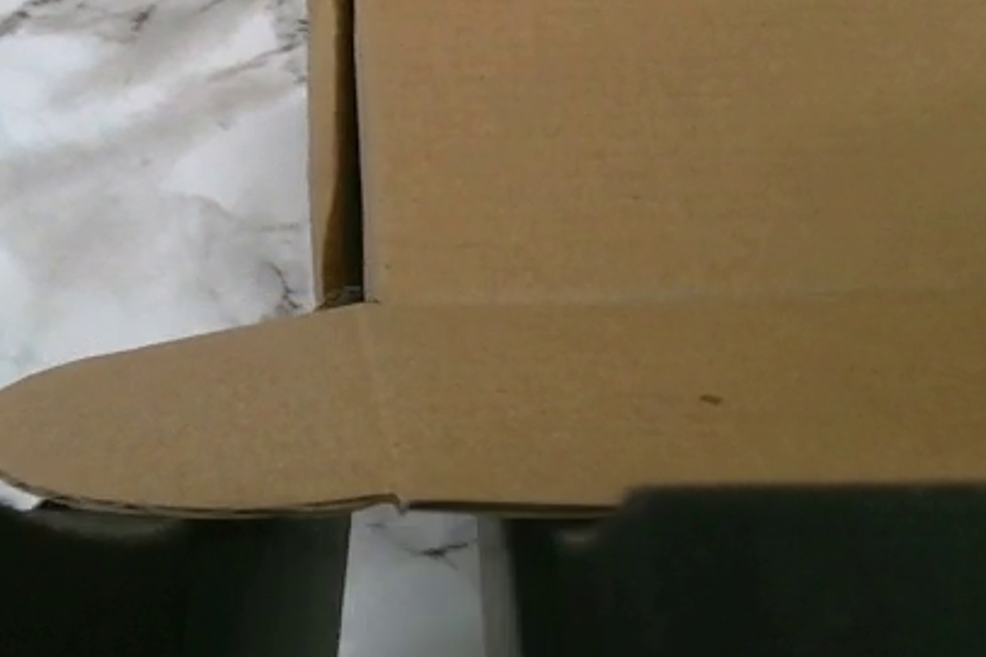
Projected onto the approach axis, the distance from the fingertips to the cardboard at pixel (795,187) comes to 0.009m.
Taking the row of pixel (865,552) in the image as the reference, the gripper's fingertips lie above it.
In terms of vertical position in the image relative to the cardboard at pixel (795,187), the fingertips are further down.
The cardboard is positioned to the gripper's right.
